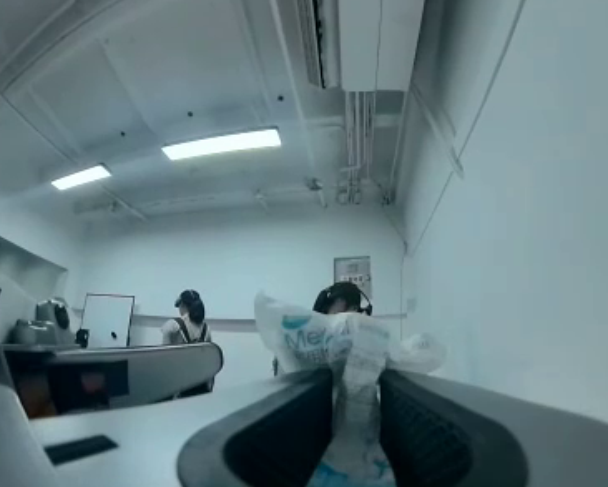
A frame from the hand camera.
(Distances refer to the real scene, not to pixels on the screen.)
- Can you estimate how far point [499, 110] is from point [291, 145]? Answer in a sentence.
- That's roughly 2.34 metres.
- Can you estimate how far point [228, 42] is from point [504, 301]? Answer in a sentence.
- That's roughly 2.83 metres.
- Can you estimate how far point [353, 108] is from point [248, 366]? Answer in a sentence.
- That's roughly 3.10 metres.
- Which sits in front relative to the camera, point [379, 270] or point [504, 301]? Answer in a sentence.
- That would be point [504, 301].
